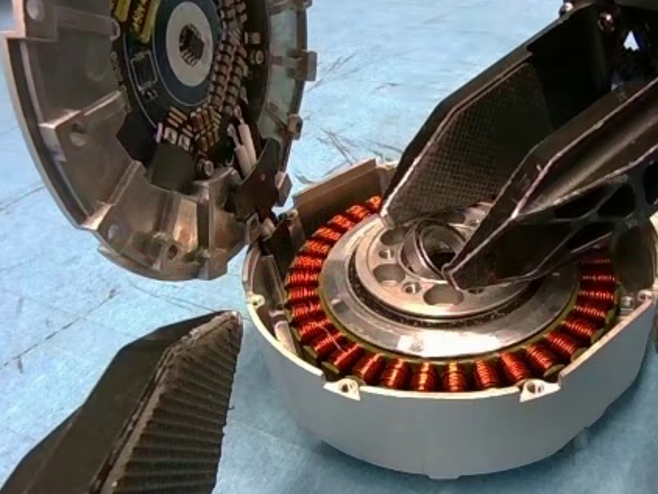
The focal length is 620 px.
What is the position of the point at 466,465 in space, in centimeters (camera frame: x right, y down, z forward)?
(2.6, 4.2, 11.3)

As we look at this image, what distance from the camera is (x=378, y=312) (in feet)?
0.437

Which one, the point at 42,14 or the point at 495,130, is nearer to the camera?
the point at 42,14

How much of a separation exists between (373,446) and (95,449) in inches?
2.53

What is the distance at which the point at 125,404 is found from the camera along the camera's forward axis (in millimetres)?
72

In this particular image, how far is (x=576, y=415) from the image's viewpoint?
11.3 cm

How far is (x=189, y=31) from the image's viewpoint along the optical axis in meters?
0.126

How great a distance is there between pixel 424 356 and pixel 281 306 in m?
0.042

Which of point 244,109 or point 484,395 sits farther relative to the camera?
point 244,109

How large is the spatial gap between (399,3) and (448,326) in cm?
31.3

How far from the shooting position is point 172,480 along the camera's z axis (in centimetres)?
7.6

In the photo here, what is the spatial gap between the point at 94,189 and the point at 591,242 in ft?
0.299

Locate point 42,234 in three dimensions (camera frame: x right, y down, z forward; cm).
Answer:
(-10.2, -0.4, 23.4)

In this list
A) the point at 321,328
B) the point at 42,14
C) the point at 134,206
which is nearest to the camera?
the point at 42,14

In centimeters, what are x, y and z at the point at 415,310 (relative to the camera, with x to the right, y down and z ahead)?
(1.9, 1.4, 12.8)

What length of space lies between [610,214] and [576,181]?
0.040 ft

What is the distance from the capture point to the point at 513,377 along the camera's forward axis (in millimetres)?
113

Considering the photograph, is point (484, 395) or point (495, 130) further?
point (495, 130)

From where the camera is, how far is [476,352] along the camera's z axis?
0.392 feet

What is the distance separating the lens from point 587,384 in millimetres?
109

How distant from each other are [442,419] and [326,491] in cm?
3.9

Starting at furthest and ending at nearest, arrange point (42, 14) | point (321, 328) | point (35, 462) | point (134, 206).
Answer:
point (321, 328) > point (134, 206) > point (42, 14) > point (35, 462)

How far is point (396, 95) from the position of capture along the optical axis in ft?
0.936
